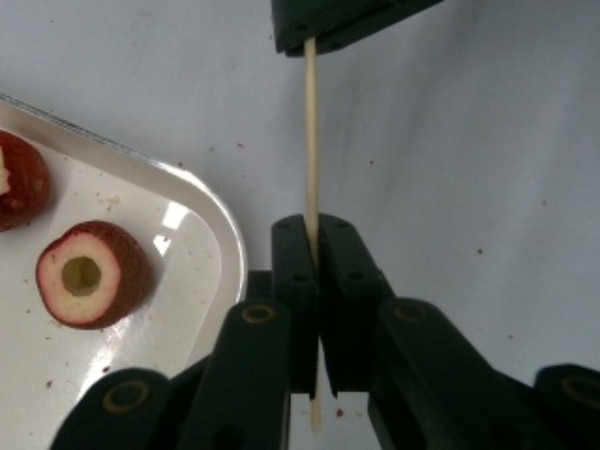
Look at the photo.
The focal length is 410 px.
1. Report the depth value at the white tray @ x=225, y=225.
Its depth is about 0.120 m.
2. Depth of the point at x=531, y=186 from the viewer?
Roughly 0.146 m.
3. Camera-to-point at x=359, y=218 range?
Depth: 0.139 m.
